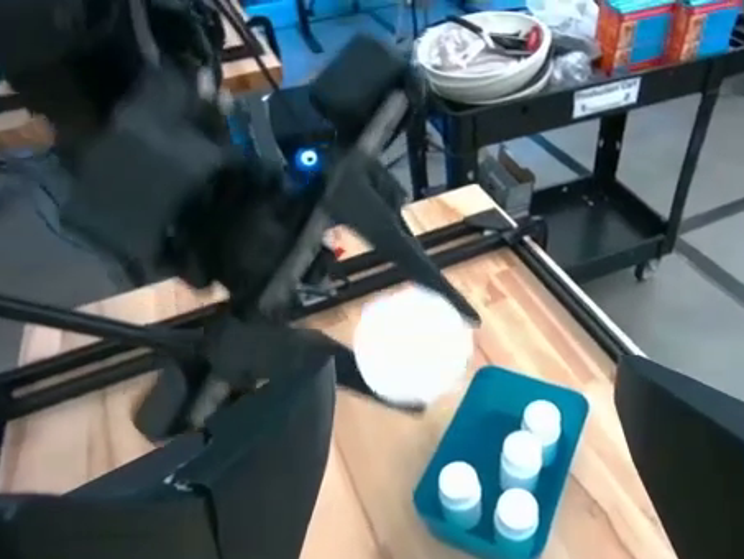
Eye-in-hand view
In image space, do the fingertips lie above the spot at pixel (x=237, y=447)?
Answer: yes
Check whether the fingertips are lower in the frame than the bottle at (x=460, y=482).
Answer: no
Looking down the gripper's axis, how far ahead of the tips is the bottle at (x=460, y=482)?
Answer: 0.31 m
